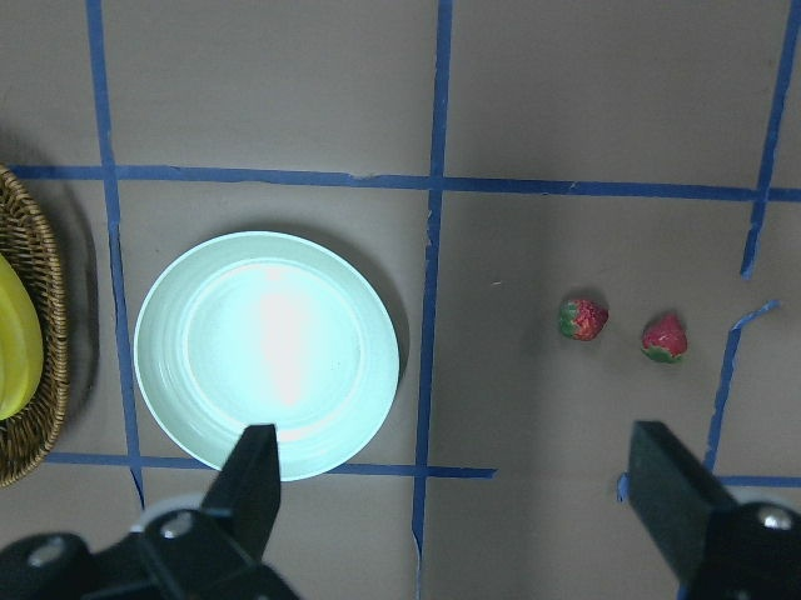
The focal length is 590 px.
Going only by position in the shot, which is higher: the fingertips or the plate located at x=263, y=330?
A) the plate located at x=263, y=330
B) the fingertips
A
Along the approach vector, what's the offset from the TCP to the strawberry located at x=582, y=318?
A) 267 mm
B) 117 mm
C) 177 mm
A
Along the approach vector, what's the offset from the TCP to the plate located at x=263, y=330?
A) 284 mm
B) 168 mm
A
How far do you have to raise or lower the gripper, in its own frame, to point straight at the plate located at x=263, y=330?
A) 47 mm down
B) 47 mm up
A
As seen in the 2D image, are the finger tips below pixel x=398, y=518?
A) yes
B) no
B
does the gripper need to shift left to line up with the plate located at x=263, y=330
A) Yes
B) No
A
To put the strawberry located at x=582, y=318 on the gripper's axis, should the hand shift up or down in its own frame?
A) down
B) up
A
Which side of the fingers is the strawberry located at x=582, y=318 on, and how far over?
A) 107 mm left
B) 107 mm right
B
